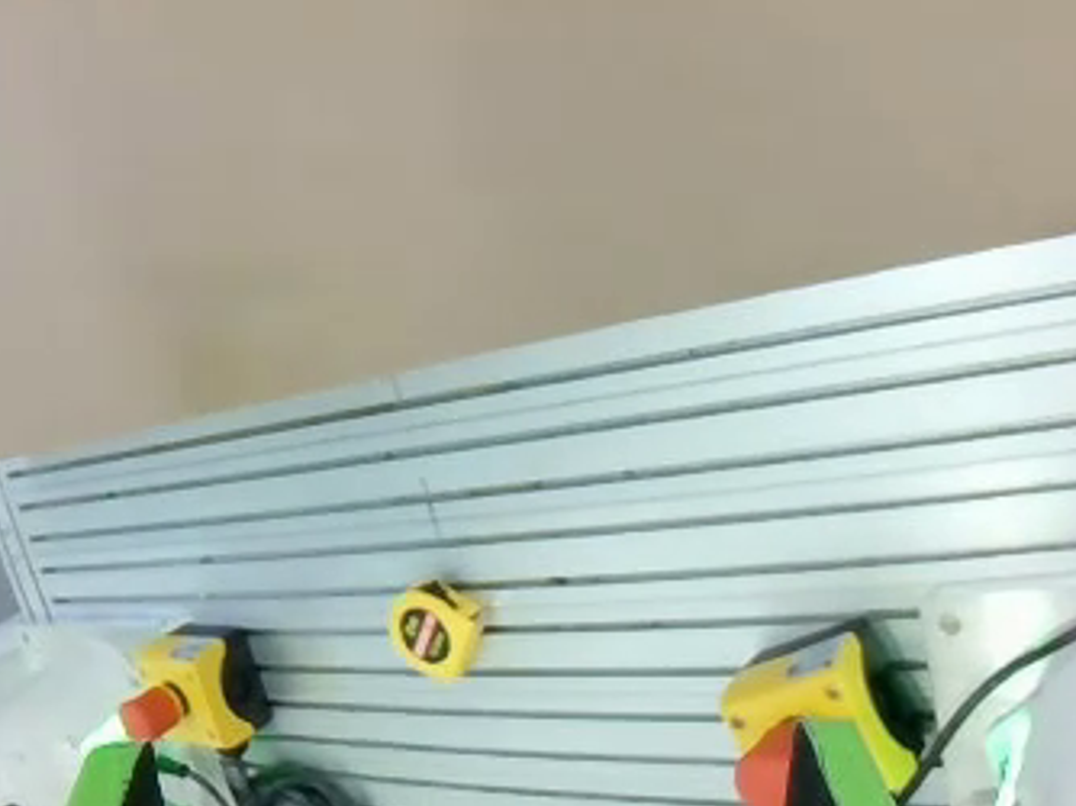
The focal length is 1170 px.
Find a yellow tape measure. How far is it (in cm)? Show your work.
Location: (439, 623)
Endpoints: (393, 609), (477, 650)
Size in pixels = √((477 − 393)² + (650 − 609)²) = 93 px
True size ≈ 6.0 cm
Depth = focal length × true size ÷ size in pixels = 1170 × 6.0 ÷ 93 = 75.5 cm
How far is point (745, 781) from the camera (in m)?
0.525
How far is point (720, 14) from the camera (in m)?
0.382
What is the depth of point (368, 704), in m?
0.812
